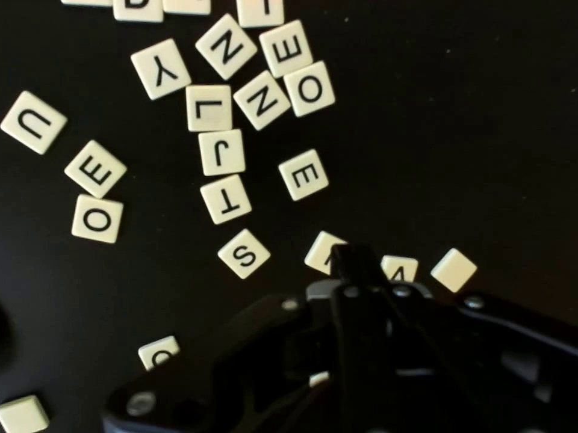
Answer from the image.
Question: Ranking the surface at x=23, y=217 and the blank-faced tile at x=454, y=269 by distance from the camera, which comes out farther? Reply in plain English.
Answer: Of the surface at x=23, y=217 and the blank-faced tile at x=454, y=269, the more distant from the viewpoint is the blank-faced tile at x=454, y=269.

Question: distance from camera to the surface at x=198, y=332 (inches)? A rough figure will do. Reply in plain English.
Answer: Along the camera's viewing axis, the surface at x=198, y=332 is 9 in out.

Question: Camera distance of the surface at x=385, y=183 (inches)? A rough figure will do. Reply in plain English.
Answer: The surface at x=385, y=183 lies at roughly 9 in from the camera.

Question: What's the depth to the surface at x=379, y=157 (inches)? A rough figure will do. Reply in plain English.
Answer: The surface at x=379, y=157 is at a depth of 8 in.

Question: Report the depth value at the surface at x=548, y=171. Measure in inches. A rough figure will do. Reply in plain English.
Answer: The estimated depth of the surface at x=548, y=171 from the camera is 9 in.

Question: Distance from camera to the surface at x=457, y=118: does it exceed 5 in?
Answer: yes

